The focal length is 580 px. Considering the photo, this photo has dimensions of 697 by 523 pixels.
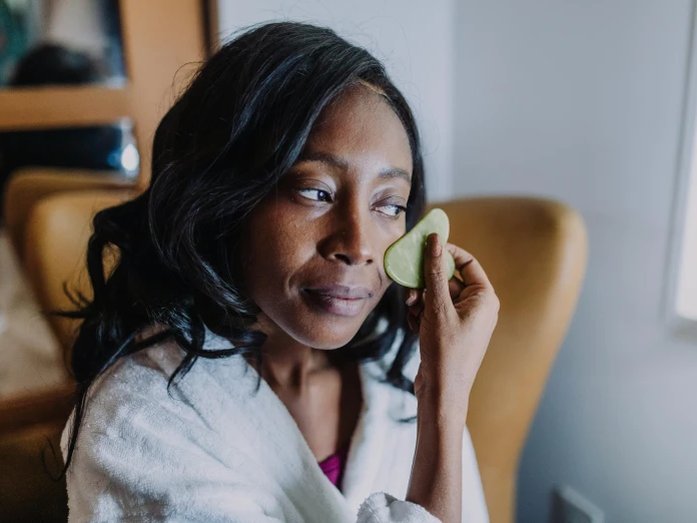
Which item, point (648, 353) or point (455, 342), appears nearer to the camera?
point (455, 342)

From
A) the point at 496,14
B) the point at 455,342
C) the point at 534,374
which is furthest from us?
the point at 496,14

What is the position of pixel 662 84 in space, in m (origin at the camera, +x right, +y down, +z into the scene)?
(0.40, -0.23, 0.75)

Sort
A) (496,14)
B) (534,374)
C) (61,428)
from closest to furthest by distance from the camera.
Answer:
(61,428) → (534,374) → (496,14)

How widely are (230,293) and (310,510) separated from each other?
247 mm

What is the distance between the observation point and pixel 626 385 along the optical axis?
0.87m

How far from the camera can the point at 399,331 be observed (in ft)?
2.72

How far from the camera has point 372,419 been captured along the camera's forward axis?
710 millimetres

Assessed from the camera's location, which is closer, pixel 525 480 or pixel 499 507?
pixel 499 507

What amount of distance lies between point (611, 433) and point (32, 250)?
3.11ft

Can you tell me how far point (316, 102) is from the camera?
52 centimetres

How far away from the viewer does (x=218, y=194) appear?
1.75 feet

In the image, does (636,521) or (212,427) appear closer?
(212,427)

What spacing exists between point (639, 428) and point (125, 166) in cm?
94

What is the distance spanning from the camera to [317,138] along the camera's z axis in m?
0.52

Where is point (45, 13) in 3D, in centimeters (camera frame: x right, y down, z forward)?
(-48, -40, 92)

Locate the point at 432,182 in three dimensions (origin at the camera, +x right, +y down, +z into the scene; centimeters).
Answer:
(17, -16, 117)

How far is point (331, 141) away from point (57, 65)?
0.66 meters

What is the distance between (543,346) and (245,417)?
421mm

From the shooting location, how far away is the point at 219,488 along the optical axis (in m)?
0.52

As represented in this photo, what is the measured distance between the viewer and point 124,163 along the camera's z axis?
103 cm

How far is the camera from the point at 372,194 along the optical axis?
0.54 meters

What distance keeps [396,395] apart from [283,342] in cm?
17
